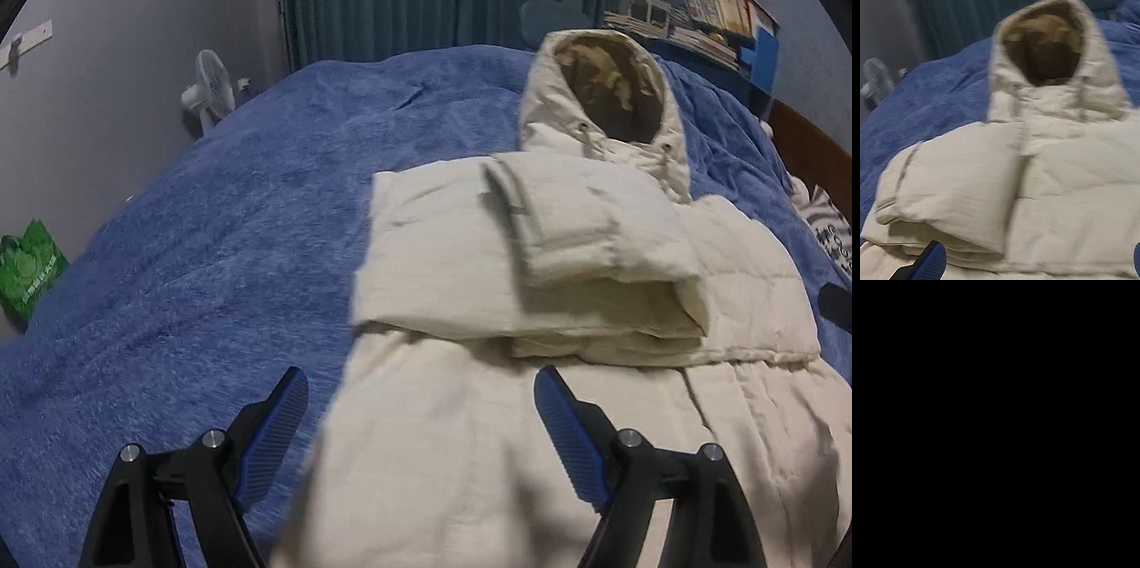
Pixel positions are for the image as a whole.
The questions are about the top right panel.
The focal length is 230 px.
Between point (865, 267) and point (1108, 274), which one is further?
point (865, 267)

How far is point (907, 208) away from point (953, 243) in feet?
0.189

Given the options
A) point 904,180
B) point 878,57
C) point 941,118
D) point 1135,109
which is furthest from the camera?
point 878,57

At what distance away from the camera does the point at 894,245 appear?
10.39 inches

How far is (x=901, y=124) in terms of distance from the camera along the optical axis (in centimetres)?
55.9

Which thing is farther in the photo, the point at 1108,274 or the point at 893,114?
the point at 893,114

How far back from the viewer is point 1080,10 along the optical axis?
38.7cm

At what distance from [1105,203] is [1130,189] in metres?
0.031

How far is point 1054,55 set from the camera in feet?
1.512

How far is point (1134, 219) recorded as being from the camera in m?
0.172

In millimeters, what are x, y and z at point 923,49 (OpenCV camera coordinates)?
(-857, -1000, 2307)

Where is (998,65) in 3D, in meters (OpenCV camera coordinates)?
(-0.008, -0.147, 0.441)

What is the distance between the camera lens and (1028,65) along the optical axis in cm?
48.1

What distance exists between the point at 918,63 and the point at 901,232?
2517 millimetres

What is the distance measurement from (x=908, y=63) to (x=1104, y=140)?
2.496 m

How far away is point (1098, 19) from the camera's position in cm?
75.3

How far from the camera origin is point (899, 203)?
0.213 meters
